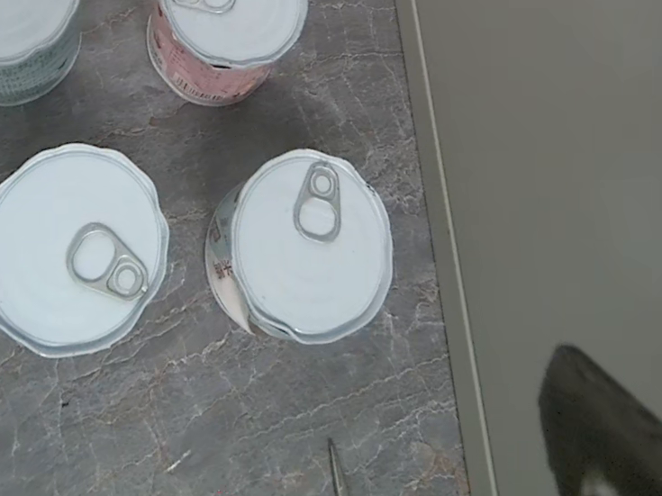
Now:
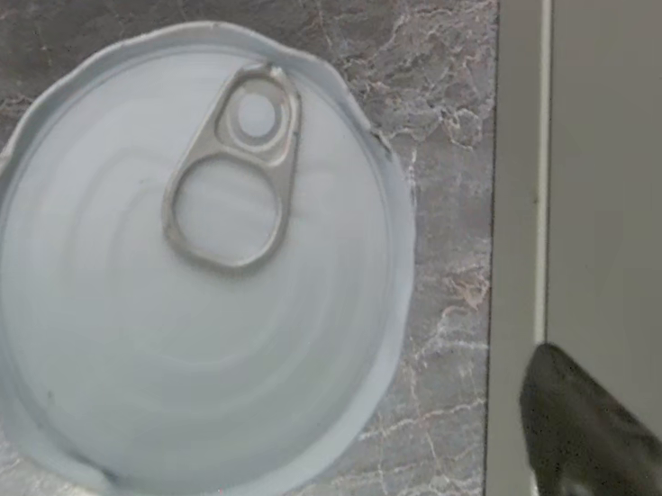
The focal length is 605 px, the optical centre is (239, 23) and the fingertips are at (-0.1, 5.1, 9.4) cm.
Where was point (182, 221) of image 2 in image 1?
[301, 220]
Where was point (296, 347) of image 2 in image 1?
[350, 267]
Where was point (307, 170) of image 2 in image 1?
[343, 199]
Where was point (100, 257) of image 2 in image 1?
[273, 235]
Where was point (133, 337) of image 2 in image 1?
[290, 266]
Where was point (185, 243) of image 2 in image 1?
[303, 227]
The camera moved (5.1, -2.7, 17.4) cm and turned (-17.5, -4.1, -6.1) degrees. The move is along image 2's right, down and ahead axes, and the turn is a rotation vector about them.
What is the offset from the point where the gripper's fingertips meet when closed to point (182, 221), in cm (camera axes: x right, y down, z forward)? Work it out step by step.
Same point in image 1: (301, 220)
Lens distortion: small, but non-square pixels can throw off triangulation
Depth ~ 10.1 cm
Right of the camera ~ -0.9 cm
Down from the camera ~ 3.1 cm
Offset = (right, down, depth) - fingertips = (-0.9, 3.1, 10.1) - (-0.1, 5.1, 9.4) = (-0.8, -2.0, 0.7) cm
Between the fingers? no
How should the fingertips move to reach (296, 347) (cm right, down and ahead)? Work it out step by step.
Same point in image 1: (350, 267)
Lens distortion: small
With the camera's turn undone = (350, 267) rotated by (17.5, 4.1, 6.1) degrees = (370, 84)
Parallax in y = 84 - 347 = -263 px
Pixels from centre = 84 - 23 = 61 px
Depth = (focal length * move down - pixels from centre * move ahead) / parallax = (605 * (-2.7) - 61 * 17.4) / (-263) = (-1633.5 - 1061.4) / (-263) = -2694.9 / (-263) = 10.2 cm
Right of the camera ~ 1.0 cm
Down from the camera ~ 5.1 cm
Offset = (right, down, depth) - fingertips = (1.0, 5.1, 10.2) - (-0.1, 5.1, 9.4) = (1.1, 0.0, 0.8) cm
Between the fingers? maybe
